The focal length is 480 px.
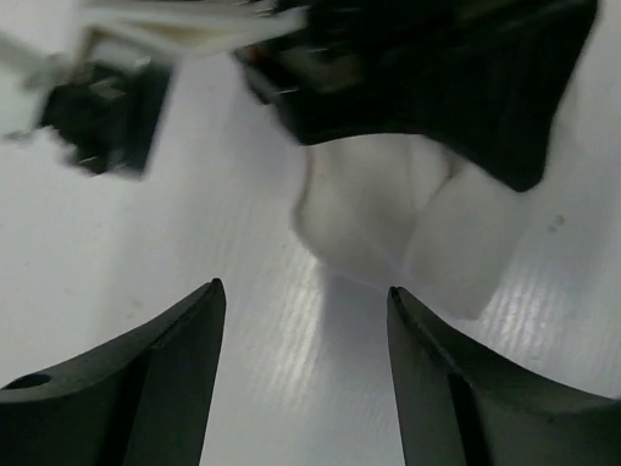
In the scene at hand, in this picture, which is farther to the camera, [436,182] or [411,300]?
[436,182]

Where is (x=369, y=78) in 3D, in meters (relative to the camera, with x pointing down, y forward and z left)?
(-0.039, 0.120, -0.015)

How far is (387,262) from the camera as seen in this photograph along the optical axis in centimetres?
22.7

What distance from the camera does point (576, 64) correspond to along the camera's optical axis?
6.02 inches

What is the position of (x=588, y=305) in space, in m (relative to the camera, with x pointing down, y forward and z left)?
(0.033, 0.209, -0.125)

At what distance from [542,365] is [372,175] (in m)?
0.117

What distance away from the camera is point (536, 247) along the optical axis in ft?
0.701

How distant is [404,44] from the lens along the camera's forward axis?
12.0cm

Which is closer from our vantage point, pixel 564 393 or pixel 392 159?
pixel 564 393

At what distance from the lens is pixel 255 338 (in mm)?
242

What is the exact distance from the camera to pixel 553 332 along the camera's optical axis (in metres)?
0.212

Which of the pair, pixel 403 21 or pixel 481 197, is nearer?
pixel 403 21

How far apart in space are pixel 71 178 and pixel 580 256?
0.261 metres

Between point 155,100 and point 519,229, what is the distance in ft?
0.545

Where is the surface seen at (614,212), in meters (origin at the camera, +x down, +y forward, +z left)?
(-0.009, 0.207, -0.135)

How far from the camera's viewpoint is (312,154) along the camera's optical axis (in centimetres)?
23.6

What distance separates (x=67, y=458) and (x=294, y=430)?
19.1 centimetres

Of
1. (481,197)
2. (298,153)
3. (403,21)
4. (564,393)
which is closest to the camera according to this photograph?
(564,393)

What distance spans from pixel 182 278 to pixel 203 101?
3.63 inches

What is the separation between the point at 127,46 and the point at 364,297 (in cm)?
15.4

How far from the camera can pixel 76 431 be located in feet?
0.204

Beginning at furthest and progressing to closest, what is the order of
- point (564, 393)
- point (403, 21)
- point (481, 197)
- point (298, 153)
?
point (298, 153)
point (481, 197)
point (403, 21)
point (564, 393)

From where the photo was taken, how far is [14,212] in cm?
27.3
